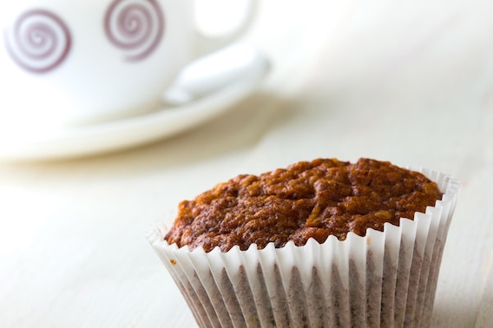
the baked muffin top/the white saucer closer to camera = the baked muffin top
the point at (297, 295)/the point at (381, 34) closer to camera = the point at (297, 295)
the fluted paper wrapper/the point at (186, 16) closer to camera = the fluted paper wrapper
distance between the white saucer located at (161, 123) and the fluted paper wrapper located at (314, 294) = 15.5 cm
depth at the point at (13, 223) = 44.1 cm
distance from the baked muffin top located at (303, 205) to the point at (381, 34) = 25.4 cm
